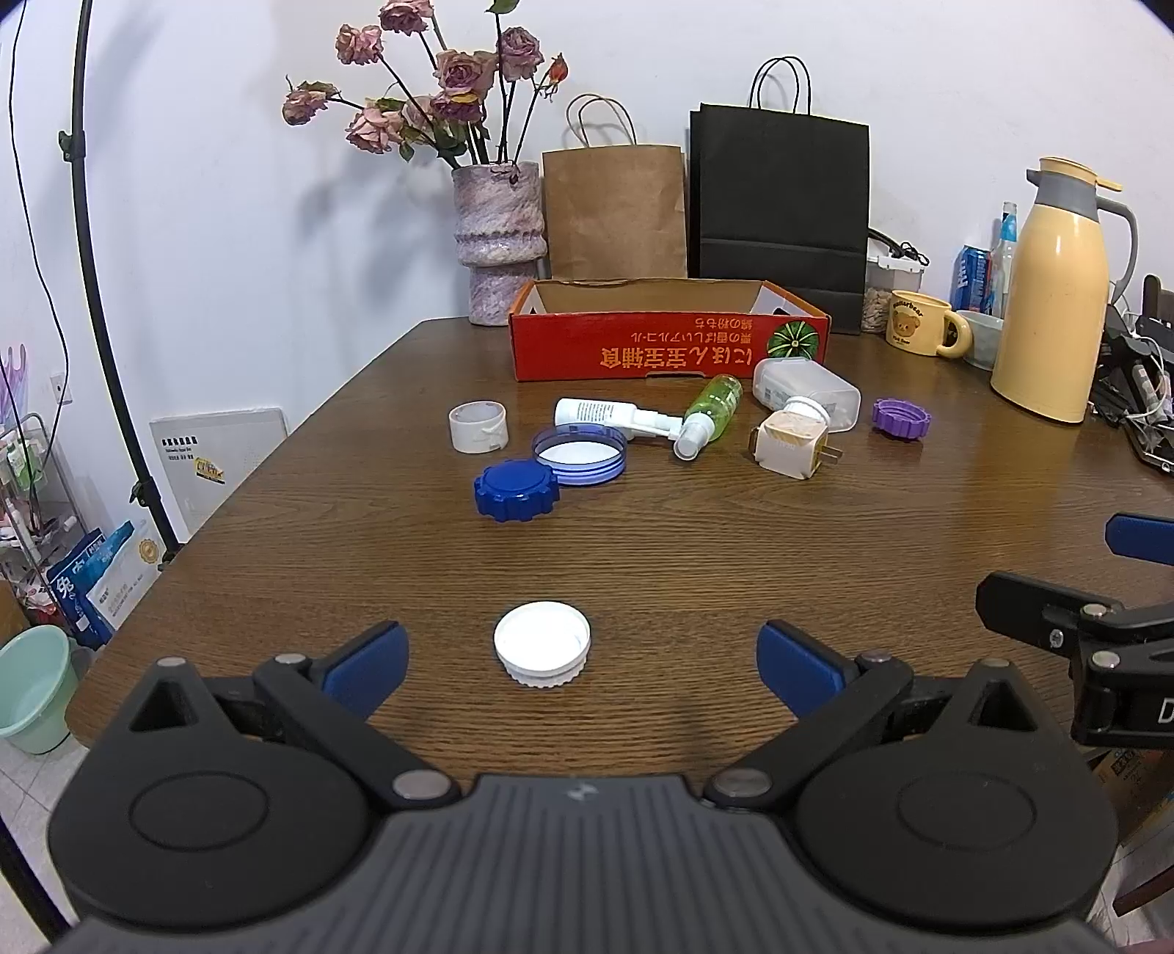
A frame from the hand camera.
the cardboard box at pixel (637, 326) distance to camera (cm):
51.6
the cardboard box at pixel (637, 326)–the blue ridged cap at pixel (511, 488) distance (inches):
10.3
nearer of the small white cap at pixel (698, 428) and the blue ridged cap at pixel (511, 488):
blue ridged cap
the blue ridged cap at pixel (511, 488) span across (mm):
53
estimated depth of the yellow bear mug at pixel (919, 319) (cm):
63.7
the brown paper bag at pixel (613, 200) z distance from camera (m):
0.714
